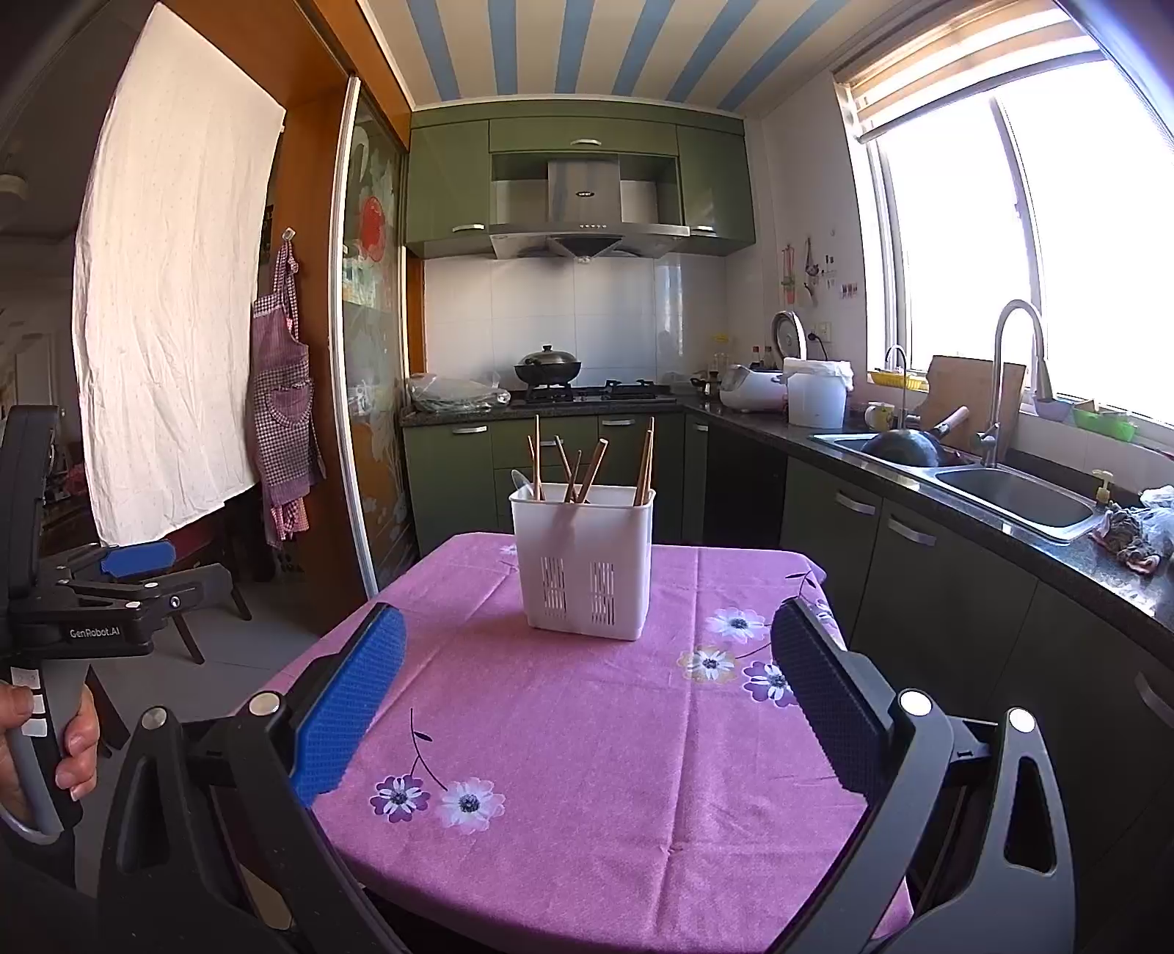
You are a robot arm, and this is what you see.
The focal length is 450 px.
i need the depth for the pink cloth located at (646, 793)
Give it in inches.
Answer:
11.0 in
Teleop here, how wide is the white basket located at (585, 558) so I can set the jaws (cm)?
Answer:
14.1 cm
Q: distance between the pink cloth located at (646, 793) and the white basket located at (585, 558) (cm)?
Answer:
24.1 cm
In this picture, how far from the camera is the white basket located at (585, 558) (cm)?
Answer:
45.6 cm
